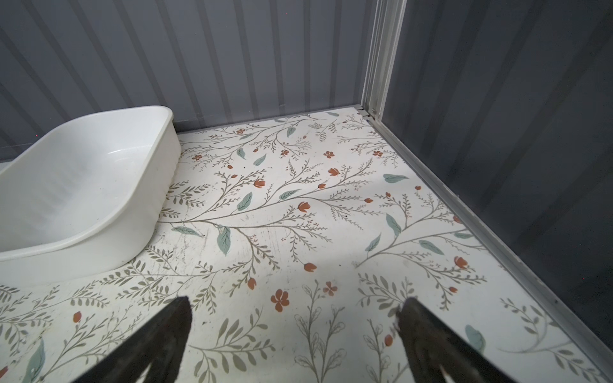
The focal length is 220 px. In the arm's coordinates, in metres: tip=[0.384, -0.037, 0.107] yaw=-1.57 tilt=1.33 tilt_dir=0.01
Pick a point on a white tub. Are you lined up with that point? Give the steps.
White tub: pixel (84, 188)
Spot straight below the gripper: (298, 367)
Gap right in the picture ≈ -0.304 m
Gap up in the picture ≈ 0.196 m
Picture right, in the arm's axes = (cos(yaw), sin(yaw)) = (cos(-1.57), sin(-1.57)) = (0.001, -1.000)
Picture up, in the arm's axes = (-sin(yaw), cos(yaw)) = (1.000, 0.001)
Move = gap right · picture right + gap up · picture up = -0.304 · (0.001, -1.000) + 0.196 · (1.000, 0.001) = (0.196, 0.304) m
Target = tip + move = (0.384, -0.037) + (0.196, 0.304) = (0.580, 0.267) m
Length of the move = √(0.196² + 0.304²) = 0.362 m
Lined up (within 0.02 m)? 0.362 ≥ 0.02, so no
